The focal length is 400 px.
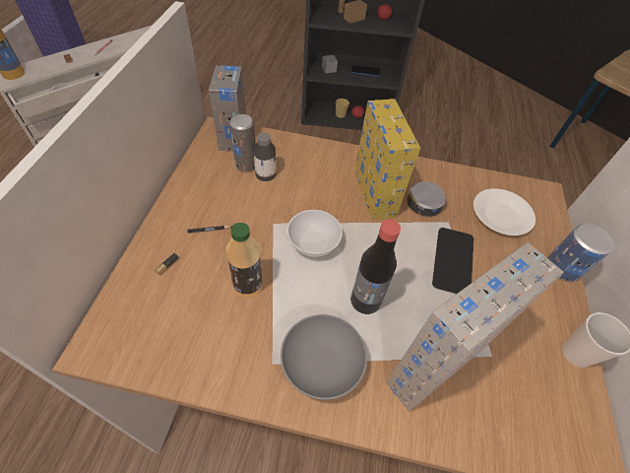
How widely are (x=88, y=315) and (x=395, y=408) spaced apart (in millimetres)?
569

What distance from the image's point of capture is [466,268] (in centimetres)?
83.8

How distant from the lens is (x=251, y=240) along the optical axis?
2.211 feet

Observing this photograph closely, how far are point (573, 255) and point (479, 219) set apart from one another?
196 mm

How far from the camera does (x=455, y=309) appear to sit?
479 millimetres

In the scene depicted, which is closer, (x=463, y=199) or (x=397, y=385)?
(x=397, y=385)

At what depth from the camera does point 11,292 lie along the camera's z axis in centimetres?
57.3

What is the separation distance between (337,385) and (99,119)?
601 millimetres

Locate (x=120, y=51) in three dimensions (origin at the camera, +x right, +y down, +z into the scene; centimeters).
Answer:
(-91.2, -86.6, 189.6)

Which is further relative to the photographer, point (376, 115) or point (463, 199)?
point (463, 199)

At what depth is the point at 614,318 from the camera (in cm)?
69.3

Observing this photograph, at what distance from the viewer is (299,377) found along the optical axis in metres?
0.681

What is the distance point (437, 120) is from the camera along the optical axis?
2.442 m

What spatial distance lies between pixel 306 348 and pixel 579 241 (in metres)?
0.556

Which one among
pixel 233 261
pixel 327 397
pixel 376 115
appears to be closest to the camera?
pixel 327 397

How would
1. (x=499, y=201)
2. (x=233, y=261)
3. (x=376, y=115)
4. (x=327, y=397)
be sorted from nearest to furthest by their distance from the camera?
(x=327, y=397), (x=233, y=261), (x=376, y=115), (x=499, y=201)

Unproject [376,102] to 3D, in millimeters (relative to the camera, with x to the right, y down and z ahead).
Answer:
(127, -276, 835)

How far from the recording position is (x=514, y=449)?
2.120ft

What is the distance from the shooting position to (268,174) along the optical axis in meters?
0.950

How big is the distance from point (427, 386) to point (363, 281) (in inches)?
7.72

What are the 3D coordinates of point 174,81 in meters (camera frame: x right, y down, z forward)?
(-0.315, -0.348, 0.907)

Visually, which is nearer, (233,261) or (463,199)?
(233,261)

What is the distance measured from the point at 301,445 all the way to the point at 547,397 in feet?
2.907
